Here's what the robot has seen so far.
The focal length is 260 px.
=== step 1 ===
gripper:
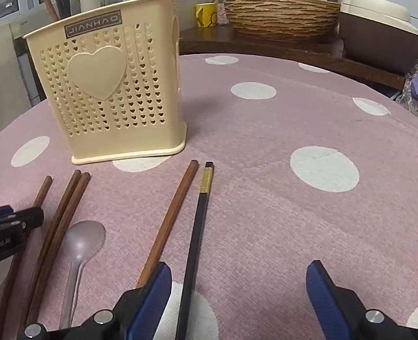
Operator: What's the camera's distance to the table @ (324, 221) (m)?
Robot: 0.181 metres.
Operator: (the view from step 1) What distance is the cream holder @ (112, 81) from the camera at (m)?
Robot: 0.209 metres.
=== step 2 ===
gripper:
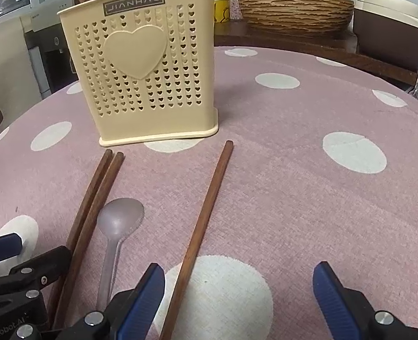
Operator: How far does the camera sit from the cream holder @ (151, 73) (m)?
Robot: 0.220 metres.
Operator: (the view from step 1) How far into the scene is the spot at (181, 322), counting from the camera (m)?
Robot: 0.132 metres.
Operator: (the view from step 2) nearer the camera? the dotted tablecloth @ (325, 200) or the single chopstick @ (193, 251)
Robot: The single chopstick.
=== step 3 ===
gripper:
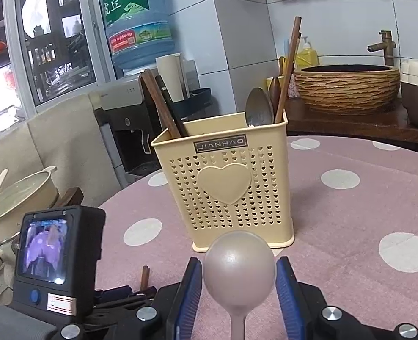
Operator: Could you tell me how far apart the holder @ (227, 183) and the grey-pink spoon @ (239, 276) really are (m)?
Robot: 0.164 metres.
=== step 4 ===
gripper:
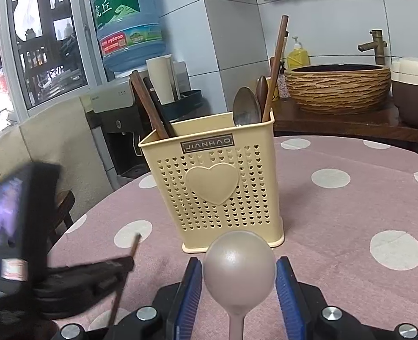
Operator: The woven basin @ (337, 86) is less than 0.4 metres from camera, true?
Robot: No.
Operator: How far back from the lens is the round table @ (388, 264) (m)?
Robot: 0.218 metres.
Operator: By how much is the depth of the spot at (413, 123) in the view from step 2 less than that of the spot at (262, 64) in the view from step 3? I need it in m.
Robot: 0.811 metres.
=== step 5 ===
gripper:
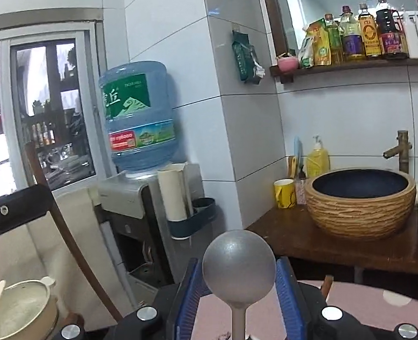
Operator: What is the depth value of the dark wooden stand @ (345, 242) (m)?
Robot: 0.669 metres.
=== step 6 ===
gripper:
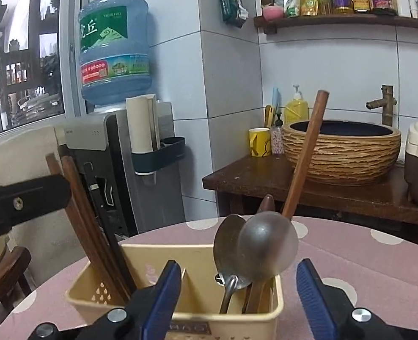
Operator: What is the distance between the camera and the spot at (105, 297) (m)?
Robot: 0.179 metres.
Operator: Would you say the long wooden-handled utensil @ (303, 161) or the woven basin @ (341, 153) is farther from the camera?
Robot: The woven basin.
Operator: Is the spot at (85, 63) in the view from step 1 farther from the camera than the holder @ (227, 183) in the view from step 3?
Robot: No.
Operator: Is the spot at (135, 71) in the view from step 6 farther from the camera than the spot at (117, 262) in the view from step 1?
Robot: Yes.
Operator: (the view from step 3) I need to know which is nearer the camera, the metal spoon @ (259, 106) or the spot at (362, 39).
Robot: The metal spoon @ (259, 106).
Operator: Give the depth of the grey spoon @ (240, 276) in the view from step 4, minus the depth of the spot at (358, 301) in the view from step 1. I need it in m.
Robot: 0.039 metres.
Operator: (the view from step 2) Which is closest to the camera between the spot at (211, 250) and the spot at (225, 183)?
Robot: The spot at (211, 250).
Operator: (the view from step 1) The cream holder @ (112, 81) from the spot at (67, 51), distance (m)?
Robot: 0.053 metres.
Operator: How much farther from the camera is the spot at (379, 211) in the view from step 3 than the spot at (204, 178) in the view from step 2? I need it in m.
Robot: 0.088 metres.
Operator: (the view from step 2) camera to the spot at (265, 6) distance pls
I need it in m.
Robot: 0.630 metres.
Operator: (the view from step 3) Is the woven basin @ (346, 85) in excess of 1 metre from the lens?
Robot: No.
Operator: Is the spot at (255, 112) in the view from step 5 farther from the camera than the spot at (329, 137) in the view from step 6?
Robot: Yes.
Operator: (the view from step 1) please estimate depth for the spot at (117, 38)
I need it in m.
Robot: 0.185 metres.
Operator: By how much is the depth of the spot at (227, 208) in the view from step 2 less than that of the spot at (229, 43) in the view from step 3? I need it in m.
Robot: 0.725 metres.
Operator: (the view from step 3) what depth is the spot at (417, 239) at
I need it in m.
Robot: 0.232 metres.
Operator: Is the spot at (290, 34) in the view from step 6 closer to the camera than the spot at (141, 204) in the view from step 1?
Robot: No.
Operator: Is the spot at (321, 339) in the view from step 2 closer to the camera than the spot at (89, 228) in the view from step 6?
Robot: Yes.
